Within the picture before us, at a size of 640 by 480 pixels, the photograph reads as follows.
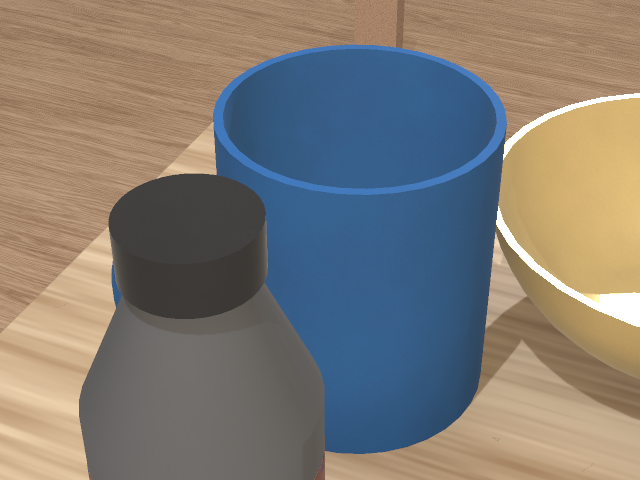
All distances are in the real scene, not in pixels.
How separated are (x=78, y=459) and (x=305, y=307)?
9.4 centimetres

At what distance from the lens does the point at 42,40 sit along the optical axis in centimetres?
250.5

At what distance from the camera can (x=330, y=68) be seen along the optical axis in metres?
0.396

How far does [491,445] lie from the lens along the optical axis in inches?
15.25

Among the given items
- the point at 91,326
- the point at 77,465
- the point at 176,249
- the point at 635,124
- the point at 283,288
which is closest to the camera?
the point at 176,249

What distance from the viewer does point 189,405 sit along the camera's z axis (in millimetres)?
230

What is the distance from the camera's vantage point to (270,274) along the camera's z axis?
1.155ft

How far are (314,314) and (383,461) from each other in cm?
6.1

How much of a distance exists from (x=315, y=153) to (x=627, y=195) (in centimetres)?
13.5

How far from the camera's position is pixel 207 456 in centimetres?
23.3

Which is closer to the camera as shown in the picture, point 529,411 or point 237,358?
point 237,358

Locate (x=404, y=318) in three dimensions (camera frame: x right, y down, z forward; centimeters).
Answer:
(2.5, 2.3, 35.3)

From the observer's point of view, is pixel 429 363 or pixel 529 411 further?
pixel 529 411

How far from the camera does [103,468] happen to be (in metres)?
0.243

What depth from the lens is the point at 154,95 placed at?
2.317m

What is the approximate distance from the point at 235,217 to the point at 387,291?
0.410ft

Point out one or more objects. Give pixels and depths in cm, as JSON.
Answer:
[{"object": "mug", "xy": [374, 249], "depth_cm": 33.5}]

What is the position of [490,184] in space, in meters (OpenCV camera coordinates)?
(0.050, -0.016, 0.348)
